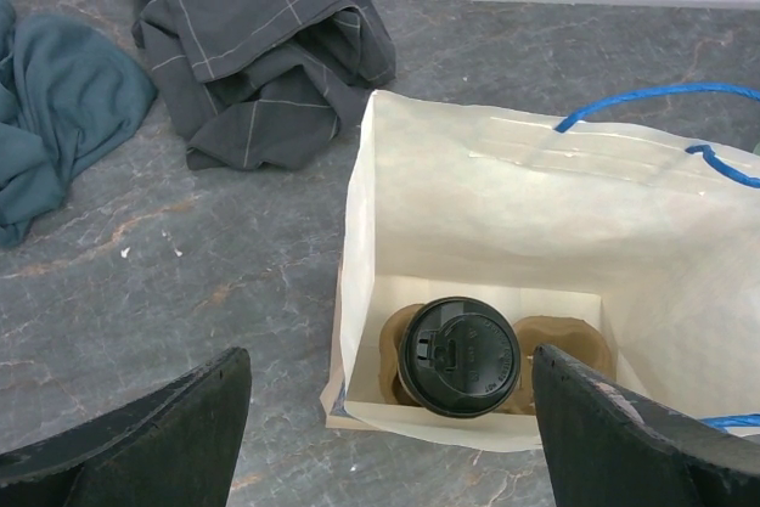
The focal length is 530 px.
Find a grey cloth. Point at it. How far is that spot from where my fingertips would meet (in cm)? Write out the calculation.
Where the fingertips would meet: at (389, 359), depth ≈ 14.9 cm
Grey cloth: at (268, 66), depth ≈ 49.0 cm
Ahead = object depth - fingertip depth = 49.0 - 14.9 = 34.1 cm
Right of the fingertips ≈ -11.8 cm
Down from the fingertips ≈ -23.1 cm
Straight-line distance = √(ahead² + right² + down²) = √(34.1² + (-11.8)² + (-23.1)²) = 42.8 cm
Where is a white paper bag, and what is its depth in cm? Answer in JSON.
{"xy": [583, 224], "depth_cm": 37.4}
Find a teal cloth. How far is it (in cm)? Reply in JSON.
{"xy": [10, 102], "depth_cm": 44.4}
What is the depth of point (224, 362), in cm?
12.9
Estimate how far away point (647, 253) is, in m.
0.401
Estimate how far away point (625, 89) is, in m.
0.660
